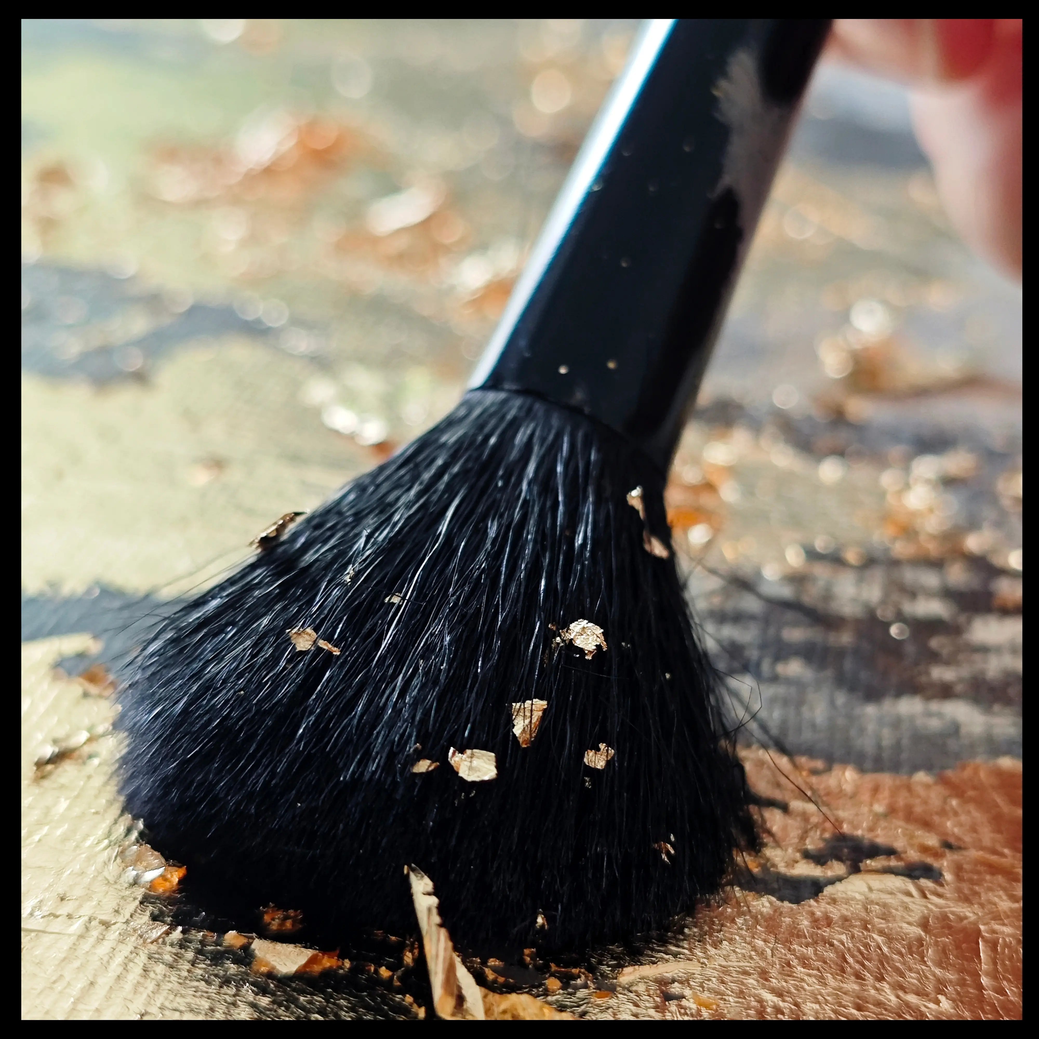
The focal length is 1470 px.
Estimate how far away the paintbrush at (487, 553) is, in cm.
10.0
